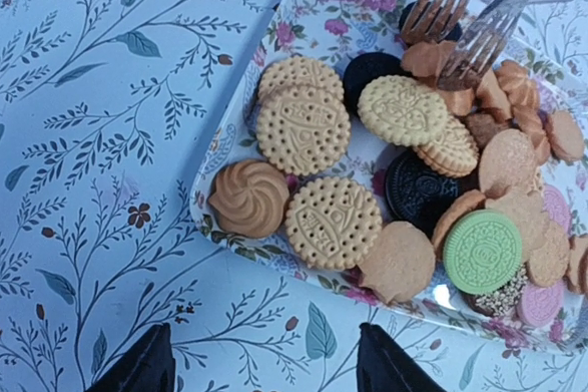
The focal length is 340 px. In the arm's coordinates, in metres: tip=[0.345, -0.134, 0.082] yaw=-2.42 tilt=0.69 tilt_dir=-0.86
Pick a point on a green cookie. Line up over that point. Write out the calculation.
Green cookie: at (482, 249)
Going straight down, the gripper lands at: (265, 304)
Error right in the picture ≈ 0.110 m
Error up in the picture ≈ 0.023 m
Picture right, in the arm's axes = (cos(yaw), sin(yaw)) = (cos(-2.42), sin(-2.42)) = (-0.751, -0.661)
Picture up, in the arm's axes = (-sin(yaw), cos(yaw)) = (0.661, -0.751)
Move = error right × picture right + error up × picture up = 0.110 × (-0.751, -0.661) + 0.023 × (0.661, -0.751) = (-0.067, -0.090) m
Target = tip + move = (0.345, -0.134) + (-0.067, -0.090) = (0.278, -0.224) m
Length of the move = √((-0.067)² + (-0.090)²) = 0.112 m
Lined up before moving (within 0.02 m)? 0.112 ≥ 0.02, so no
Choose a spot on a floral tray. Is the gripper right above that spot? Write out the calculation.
Floral tray: at (340, 9)
Going straight down, the gripper lands at: (265, 304)
Error right in the picture ≈ 0.053 m
Error up in the picture ≈ 0.186 m
Picture right, in the arm's axes = (cos(yaw), sin(yaw)) = (cos(-2.42), sin(-2.42)) = (-0.751, -0.661)
Picture up, in the arm's axes = (-sin(yaw), cos(yaw)) = (0.661, -0.751)
Move = error right × picture right + error up × picture up = 0.053 × (-0.751, -0.661) + 0.186 × (0.661, -0.751) = (0.083, -0.175) m
Target = tip + move = (0.345, -0.134) + (0.083, -0.175) = (0.428, -0.309) m
Length of the move = √(0.083² + (-0.175)²) = 0.194 m
Lined up (within 0.02 m)? 0.194 ≥ 0.02, so no
